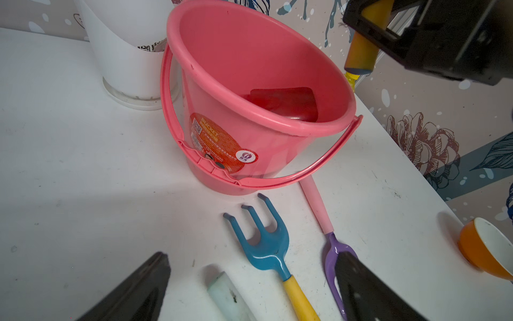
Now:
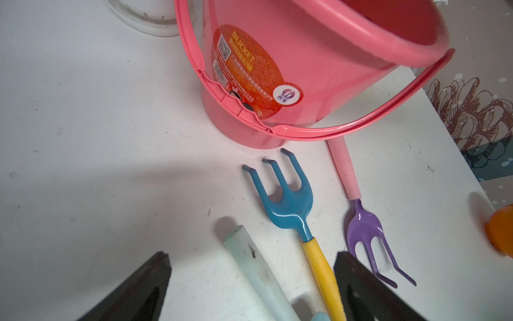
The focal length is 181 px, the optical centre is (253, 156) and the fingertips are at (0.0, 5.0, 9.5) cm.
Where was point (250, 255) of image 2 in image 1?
[232, 301]
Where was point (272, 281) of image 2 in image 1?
out of view
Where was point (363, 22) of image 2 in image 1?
[276, 118]
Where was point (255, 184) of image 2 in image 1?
[234, 231]
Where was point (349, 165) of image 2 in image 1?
[319, 201]
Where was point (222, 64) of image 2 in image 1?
[197, 136]
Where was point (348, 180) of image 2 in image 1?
[320, 216]
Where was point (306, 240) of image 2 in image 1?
[285, 279]
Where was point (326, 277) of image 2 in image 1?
[307, 314]
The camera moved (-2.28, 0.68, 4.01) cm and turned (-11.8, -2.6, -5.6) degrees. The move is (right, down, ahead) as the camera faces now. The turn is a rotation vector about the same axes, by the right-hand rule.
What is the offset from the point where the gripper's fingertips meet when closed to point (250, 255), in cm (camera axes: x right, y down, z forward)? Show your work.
Same point in image 1: (232, 301)
Lens distortion: small
Corrected for the turn = (232, 301) rotated by (11.8, 2.6, 5.6) degrees = (232, 245)
Disparity in x = 232 - 250 = -18 px
Pixels from centre = 232 - 253 = -21 px
Depth = (focal length * move right - pixels from centre * move ahead) / disparity = (181 * (-2.28) - (-21) * 4.01) / (-18) = (-412.68 - (-84.21)) / (-18) = -328.47 / (-18) = 18.2 cm
Right of the camera ≈ -0.3 cm
Down from the camera ≈ 9.3 cm
From the fingertips = (right, down, depth) - fingertips = (-0.3, 9.3, 18.2) - (0.0, 5.0, 9.5) = (-0.3, 4.3, 8.7) cm
Between the fingers? no
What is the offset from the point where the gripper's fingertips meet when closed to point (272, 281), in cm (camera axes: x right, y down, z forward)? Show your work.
Same point in image 1: out of view, so can't triangulate
Depth by eye ≈ 18.0 cm
Right of the camera ≈ 2.0 cm
Down from the camera ≈ 11.6 cm
From the fingertips = (right, down, depth) - fingertips = (2.0, 11.6, 18.0) - (0.0, 5.0, 9.5) = (2.0, 6.6, 8.5) cm
Between the fingers? no
